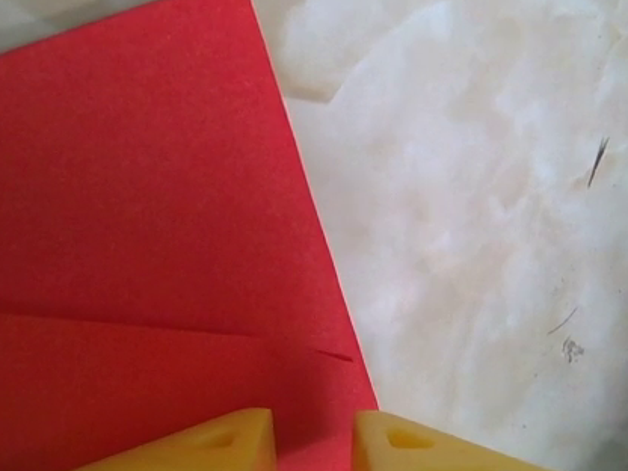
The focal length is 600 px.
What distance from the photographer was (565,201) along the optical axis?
14.1 cm

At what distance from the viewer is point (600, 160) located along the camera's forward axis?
0.487ft

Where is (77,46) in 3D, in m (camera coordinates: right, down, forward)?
(-0.027, -0.022, 0.067)

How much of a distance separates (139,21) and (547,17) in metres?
0.09

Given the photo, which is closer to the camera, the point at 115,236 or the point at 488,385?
the point at 115,236

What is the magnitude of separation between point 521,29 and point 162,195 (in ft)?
0.27

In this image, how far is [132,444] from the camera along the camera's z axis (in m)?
0.08

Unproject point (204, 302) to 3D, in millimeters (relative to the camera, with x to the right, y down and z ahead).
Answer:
(-16, 10, 85)

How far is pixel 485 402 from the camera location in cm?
13.5

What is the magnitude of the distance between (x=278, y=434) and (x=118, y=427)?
1.09 inches

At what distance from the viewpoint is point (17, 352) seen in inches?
2.81

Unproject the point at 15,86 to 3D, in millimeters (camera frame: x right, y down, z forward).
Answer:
(-33, -16, 65)

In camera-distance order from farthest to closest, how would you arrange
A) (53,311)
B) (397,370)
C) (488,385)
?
(488,385) > (397,370) > (53,311)

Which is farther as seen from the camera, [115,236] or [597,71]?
[597,71]

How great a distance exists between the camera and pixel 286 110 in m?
0.09

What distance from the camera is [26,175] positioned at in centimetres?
6.8

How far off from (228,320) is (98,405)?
0.069ft

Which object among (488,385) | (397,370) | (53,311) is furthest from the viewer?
(488,385)

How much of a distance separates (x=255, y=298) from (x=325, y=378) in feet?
0.07

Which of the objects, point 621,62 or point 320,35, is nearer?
point 320,35

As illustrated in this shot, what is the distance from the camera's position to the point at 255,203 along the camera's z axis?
87 mm

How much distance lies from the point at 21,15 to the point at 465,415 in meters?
0.11

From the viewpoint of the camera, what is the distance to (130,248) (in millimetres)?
77
